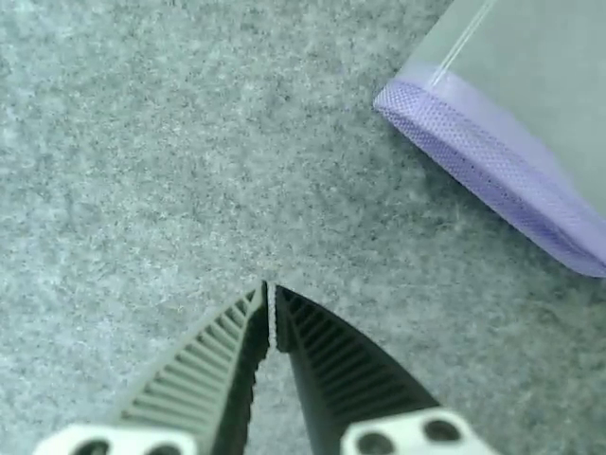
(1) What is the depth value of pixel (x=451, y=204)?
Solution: 16.6 cm
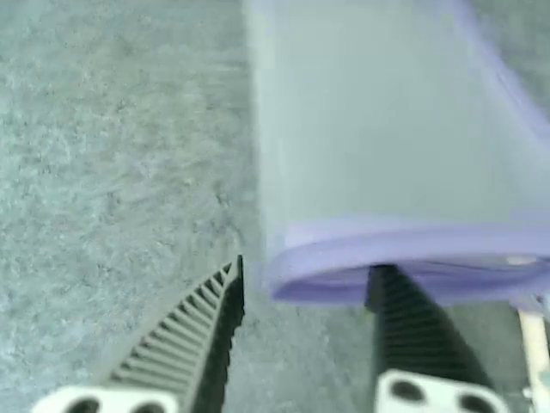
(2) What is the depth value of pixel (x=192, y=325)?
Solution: 9.4 cm
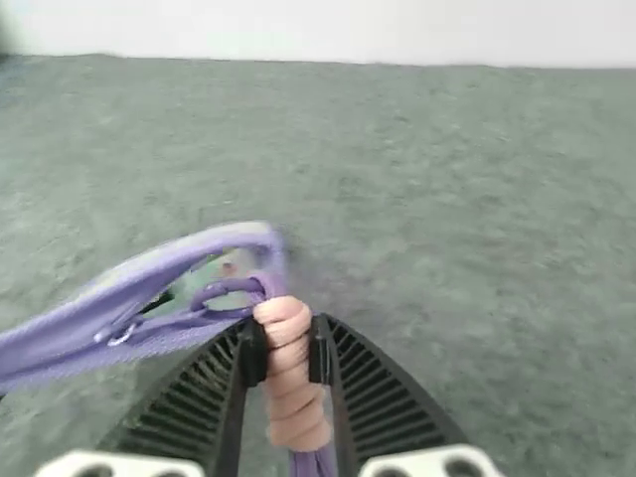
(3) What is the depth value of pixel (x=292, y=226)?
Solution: 34.7 cm
